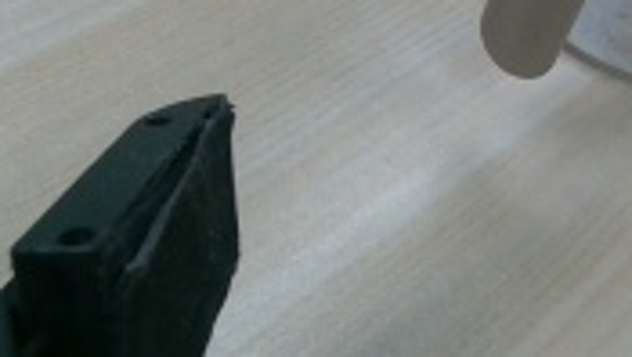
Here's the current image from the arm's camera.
[INFO] the spot at 167,34 z distance from camera: 18.3 cm.
[INFO] straight-line distance the spot at 460,99 to the spot at 59,160: 8.5 cm.
[INFO] the spot at 391,257 distance from the spot at 384,146: 2.6 cm.
[INFO] the spot at 460,99 camera depth: 17.6 cm.
